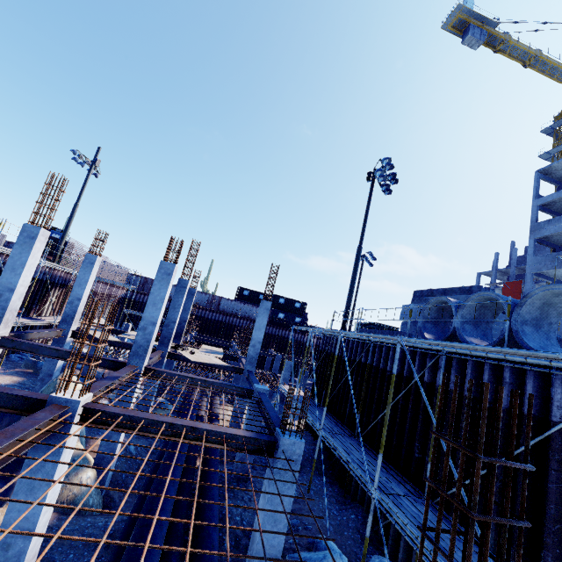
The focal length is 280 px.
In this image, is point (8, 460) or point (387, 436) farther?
point (387, 436)

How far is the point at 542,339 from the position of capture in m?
7.06

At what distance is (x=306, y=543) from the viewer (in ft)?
26.3

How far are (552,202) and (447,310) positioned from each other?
3337cm

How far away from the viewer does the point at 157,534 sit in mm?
5758

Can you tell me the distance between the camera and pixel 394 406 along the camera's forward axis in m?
9.85

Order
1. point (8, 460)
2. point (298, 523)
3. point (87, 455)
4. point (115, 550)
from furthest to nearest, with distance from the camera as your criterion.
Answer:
1. point (87, 455)
2. point (298, 523)
3. point (115, 550)
4. point (8, 460)

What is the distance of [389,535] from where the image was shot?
8609 millimetres

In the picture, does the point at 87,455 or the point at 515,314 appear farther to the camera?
the point at 87,455

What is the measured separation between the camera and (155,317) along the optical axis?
11.0 m

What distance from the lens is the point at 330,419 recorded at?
13164mm

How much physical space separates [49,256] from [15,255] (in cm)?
2136

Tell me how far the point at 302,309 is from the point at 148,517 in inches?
1767

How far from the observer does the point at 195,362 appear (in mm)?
16016

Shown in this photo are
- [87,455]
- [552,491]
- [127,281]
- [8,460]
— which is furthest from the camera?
[127,281]

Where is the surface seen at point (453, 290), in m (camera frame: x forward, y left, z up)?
(14.12, -8.67, -0.46)

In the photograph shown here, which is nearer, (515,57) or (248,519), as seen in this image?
(248,519)

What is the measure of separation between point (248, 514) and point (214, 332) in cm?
3208

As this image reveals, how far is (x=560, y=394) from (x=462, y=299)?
28.5ft

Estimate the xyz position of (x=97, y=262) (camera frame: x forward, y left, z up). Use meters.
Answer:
(15.62, 10.18, 1.05)

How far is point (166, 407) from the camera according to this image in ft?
59.0

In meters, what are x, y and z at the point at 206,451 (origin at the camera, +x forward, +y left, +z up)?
(11.23, 2.96, -6.82)

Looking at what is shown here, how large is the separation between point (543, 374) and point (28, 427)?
9686 millimetres
